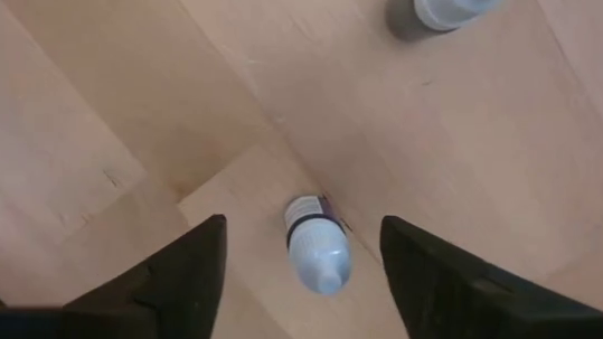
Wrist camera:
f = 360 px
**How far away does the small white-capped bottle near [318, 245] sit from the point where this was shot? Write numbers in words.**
Four inches.

